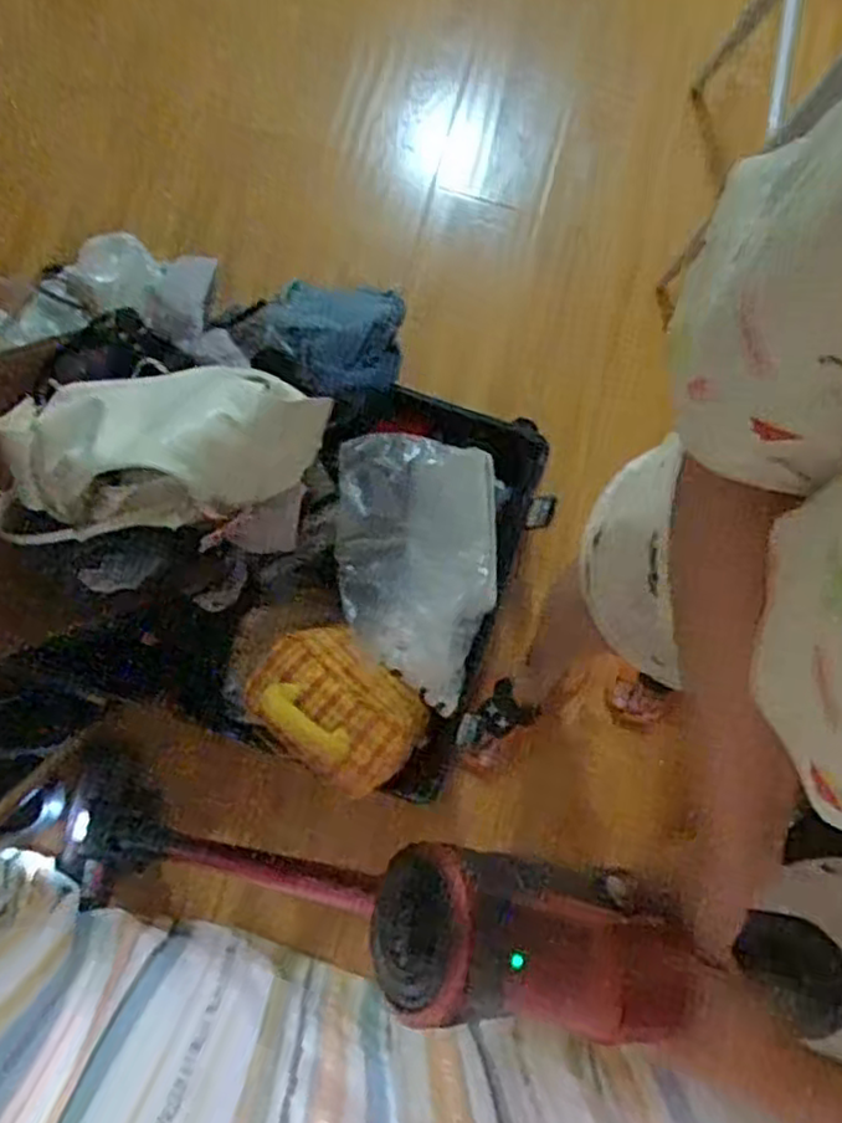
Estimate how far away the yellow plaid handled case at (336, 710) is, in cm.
111.3
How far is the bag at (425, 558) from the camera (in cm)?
113.4
